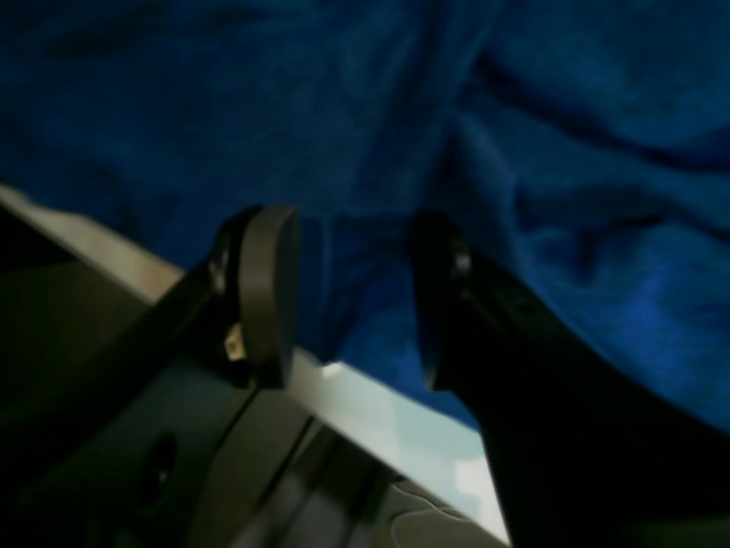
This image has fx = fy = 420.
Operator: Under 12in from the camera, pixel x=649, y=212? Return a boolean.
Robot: true
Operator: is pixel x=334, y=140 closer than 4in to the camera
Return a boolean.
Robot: false
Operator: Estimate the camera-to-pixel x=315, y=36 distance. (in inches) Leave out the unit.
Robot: 5.6
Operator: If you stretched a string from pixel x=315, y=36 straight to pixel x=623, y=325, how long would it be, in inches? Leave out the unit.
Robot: 5.3
